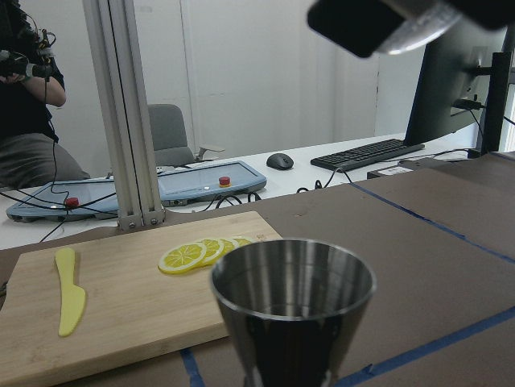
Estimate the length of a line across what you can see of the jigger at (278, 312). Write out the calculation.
Physical span ≈ 3.7 cm
Edges: (221, 312), (362, 312)
Span in pixels = 362 - 221 = 141 px
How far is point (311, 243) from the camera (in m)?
0.131
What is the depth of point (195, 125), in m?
2.542
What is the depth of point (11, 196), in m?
1.078
